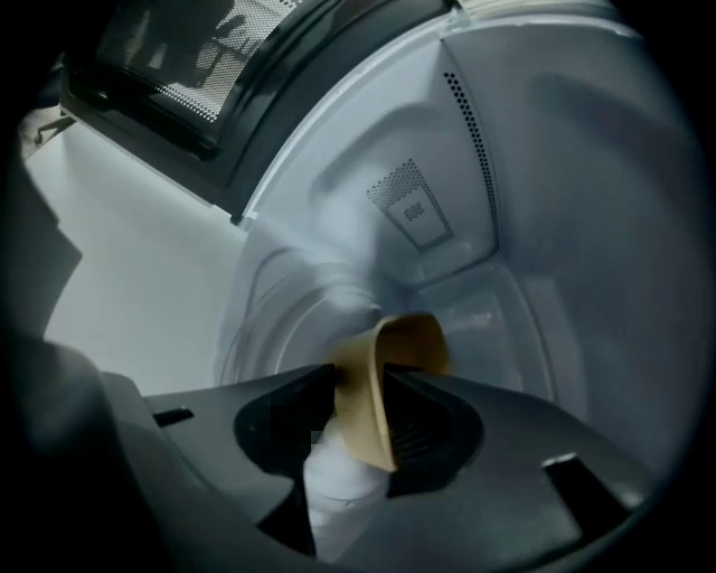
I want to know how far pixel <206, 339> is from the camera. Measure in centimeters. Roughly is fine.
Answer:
10 centimeters
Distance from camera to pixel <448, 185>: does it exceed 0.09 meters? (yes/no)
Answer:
Yes
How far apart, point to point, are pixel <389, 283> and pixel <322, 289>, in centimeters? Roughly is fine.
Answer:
13 centimeters
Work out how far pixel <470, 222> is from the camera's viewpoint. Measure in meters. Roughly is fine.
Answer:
0.18 meters
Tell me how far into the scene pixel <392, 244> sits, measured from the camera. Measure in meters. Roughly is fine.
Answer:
0.23 meters
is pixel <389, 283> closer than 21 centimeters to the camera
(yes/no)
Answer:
No
